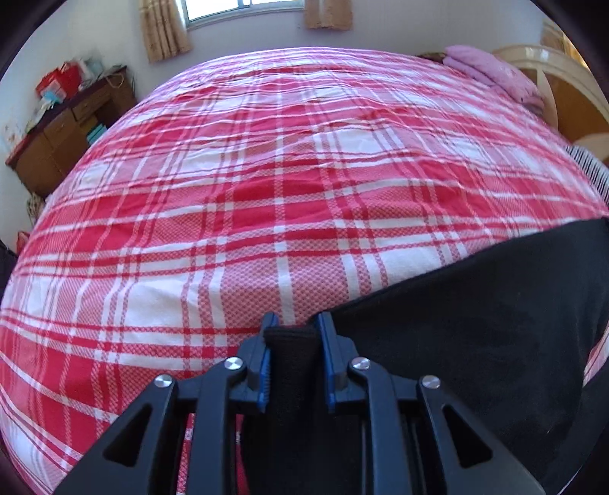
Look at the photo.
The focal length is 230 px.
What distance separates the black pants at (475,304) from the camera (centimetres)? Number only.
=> 11.2
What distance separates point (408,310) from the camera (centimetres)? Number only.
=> 11.5
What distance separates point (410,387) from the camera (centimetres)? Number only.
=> 6.6
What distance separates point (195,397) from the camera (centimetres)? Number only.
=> 6.2
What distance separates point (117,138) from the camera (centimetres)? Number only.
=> 25.0
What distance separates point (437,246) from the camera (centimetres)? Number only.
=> 14.0
